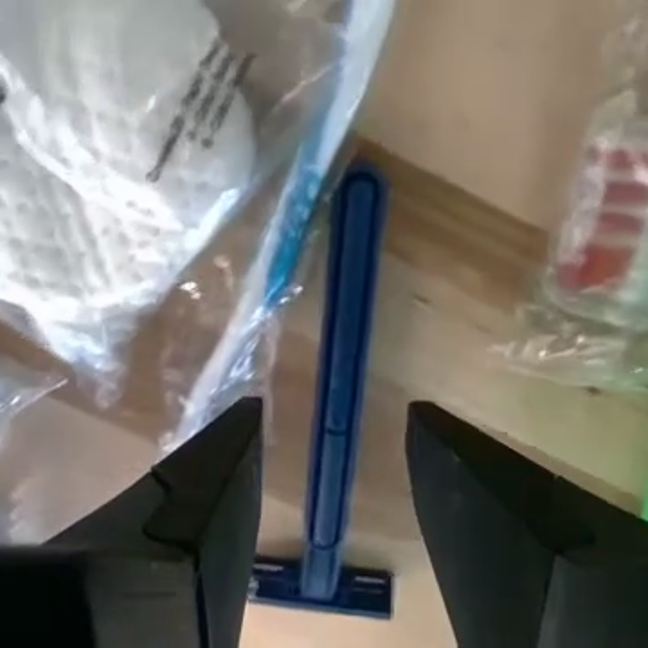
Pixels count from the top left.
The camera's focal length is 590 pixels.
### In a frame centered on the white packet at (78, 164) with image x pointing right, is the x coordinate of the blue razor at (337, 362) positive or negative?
Positive.

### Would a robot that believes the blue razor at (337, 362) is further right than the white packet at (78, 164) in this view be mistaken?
No.

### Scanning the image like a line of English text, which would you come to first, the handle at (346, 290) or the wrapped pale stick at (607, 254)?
The handle.

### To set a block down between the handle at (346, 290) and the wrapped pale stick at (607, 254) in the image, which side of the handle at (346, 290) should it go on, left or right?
Right.

